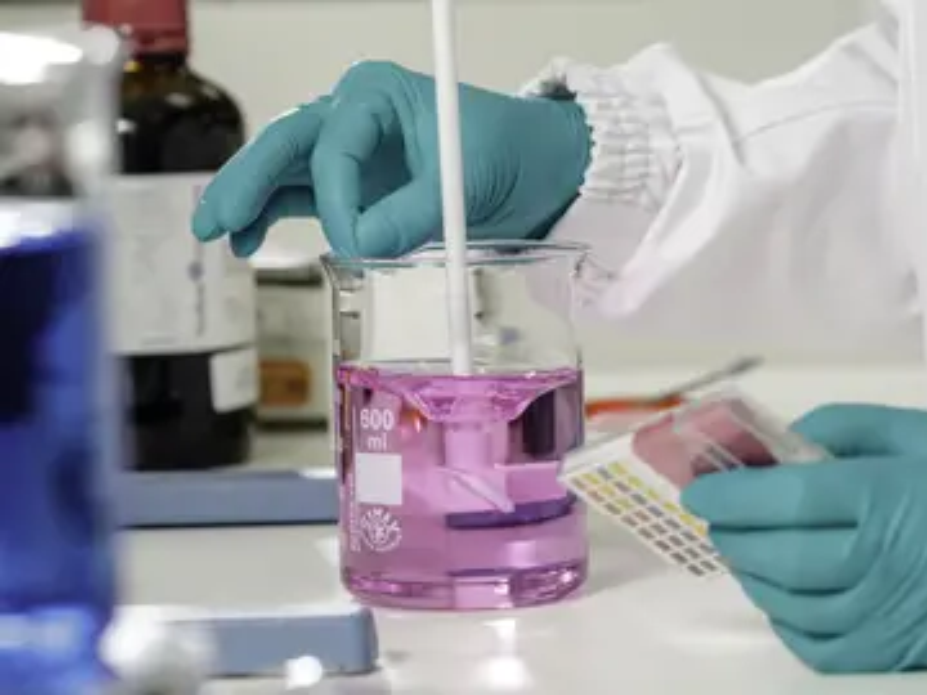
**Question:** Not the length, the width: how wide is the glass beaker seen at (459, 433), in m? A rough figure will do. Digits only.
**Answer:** 0.08

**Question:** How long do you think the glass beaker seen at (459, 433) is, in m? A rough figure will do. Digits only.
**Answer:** 0.12

